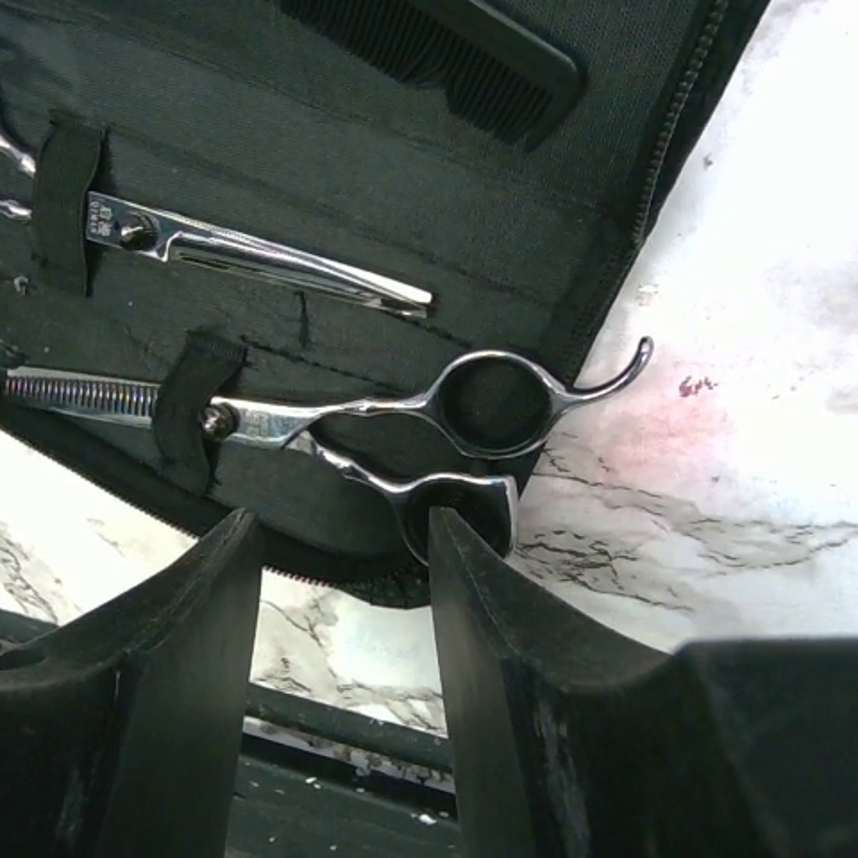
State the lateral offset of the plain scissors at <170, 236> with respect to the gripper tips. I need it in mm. Left by 41 millimetres
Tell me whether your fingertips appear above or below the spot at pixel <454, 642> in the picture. Above
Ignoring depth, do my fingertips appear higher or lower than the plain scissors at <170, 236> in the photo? Lower
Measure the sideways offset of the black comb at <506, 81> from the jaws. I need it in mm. Right by 32 millimetres
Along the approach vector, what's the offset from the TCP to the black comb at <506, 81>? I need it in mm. 55 millimetres
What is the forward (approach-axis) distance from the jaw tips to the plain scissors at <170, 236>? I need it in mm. 62 millimetres
